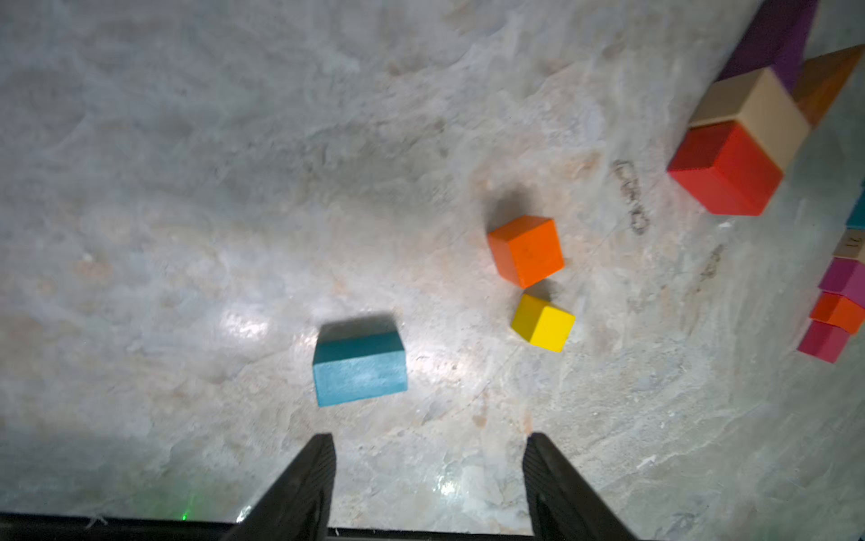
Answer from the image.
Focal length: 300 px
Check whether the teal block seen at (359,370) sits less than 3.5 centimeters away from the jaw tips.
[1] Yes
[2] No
2
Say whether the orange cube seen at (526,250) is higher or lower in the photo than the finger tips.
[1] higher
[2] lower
1
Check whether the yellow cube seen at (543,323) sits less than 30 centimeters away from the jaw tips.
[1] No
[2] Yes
2
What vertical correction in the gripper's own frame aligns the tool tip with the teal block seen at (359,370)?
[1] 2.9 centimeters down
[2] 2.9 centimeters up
1
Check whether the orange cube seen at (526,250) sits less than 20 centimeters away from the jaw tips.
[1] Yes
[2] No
1
